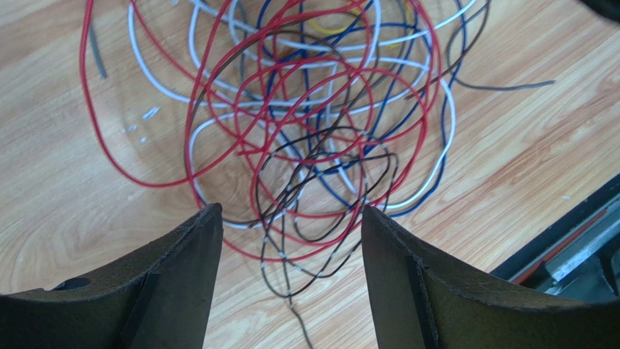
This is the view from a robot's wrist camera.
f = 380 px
1. Point x=237, y=88 and point x=360, y=120: which is further from the camera? Tell me briefly.
point x=360, y=120
2. Point x=336, y=324 and point x=372, y=26: which is further from the camera? Tell me briefly.
point x=336, y=324
3. Point x=374, y=184 and point x=11, y=274: which is further from the camera? Tell me briefly.
point x=374, y=184
